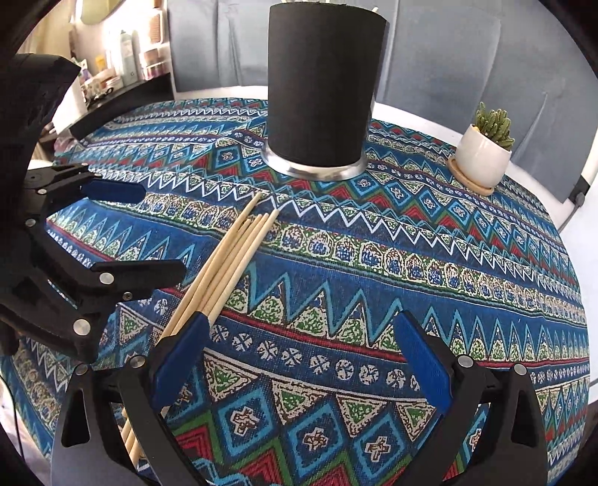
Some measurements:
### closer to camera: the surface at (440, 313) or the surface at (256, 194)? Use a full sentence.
The surface at (440, 313) and the surface at (256, 194) differ in depth, and the closer of them is the surface at (440, 313).

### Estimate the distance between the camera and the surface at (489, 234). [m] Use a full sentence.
Judging by eye, the surface at (489, 234) is 0.184 m from the camera.

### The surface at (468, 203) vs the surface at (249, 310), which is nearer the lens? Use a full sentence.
The nearer to the camera, of the surface at (468, 203) and the surface at (249, 310), is the surface at (249, 310).

